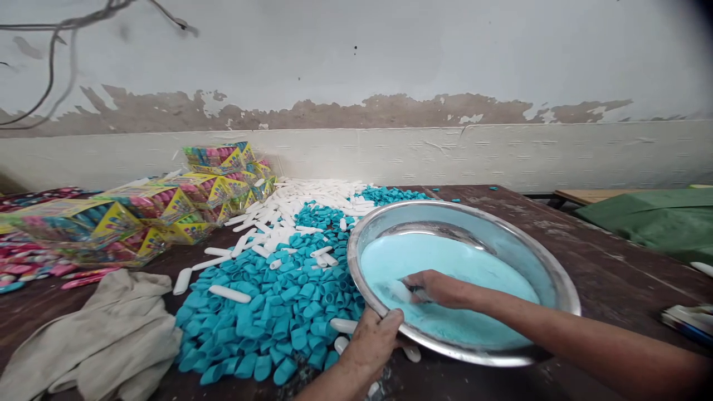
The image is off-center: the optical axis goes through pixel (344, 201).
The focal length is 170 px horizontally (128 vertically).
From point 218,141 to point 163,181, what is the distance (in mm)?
413

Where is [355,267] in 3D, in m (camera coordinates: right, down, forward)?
(0.021, 0.163, 0.327)

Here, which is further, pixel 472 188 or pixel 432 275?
pixel 472 188

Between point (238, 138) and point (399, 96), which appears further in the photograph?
point (238, 138)

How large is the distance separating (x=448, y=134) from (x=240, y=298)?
3.536 feet

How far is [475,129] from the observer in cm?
81.2

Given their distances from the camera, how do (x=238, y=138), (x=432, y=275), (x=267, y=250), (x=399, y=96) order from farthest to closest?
(x=238, y=138) > (x=399, y=96) > (x=267, y=250) > (x=432, y=275)

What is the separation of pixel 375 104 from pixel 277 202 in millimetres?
690

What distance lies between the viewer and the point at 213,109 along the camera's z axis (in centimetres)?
73.3

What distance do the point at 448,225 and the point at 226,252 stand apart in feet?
2.085

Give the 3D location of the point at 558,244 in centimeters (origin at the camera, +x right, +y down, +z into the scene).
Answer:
(65.8, 17.8, 53.4)

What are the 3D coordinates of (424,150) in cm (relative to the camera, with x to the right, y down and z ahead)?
(39.9, -34.0, 87.3)

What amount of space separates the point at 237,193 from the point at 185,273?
365 millimetres

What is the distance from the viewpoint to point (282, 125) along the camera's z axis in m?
0.781

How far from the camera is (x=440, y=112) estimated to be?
2.470 ft

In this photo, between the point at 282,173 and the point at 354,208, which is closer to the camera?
the point at 354,208

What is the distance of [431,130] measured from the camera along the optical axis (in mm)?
806

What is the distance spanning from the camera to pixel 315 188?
85.1 centimetres

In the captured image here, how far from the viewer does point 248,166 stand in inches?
29.85

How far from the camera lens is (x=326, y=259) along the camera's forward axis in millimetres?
437

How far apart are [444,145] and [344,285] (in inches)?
36.11

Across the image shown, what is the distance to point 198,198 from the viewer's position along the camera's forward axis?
538 mm

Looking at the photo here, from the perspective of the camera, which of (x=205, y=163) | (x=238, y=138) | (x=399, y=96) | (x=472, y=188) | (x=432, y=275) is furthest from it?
(x=472, y=188)
